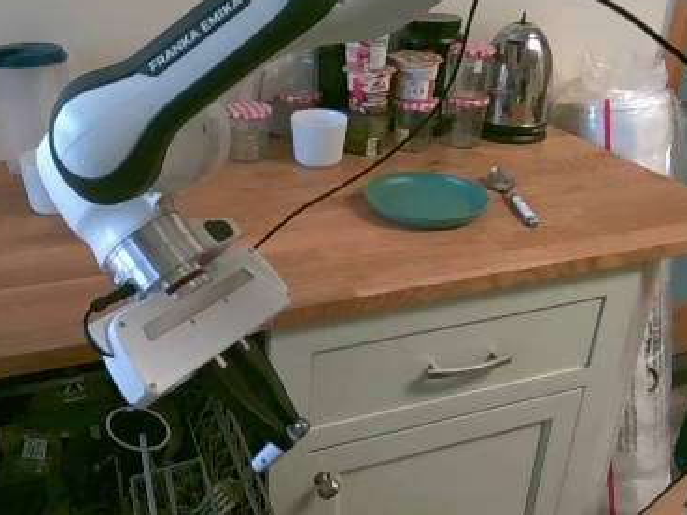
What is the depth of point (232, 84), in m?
0.537
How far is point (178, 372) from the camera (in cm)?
60.9
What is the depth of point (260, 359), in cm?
66.7
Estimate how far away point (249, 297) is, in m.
0.693
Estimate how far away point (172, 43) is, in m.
0.533
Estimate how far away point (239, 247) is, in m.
0.712
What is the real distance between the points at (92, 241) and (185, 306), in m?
0.104
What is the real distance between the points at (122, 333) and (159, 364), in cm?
4.0
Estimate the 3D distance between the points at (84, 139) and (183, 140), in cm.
8.4
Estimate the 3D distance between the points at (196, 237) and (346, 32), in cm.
23.2
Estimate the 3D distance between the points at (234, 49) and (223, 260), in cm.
23.3
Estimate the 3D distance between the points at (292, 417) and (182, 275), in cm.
15.7
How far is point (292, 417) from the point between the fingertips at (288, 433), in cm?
1.6
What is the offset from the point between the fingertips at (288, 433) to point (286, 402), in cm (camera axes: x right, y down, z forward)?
-0.1, -2.7, 0.4
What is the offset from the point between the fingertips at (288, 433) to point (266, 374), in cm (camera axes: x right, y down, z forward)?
-1.9, -5.0, 1.1
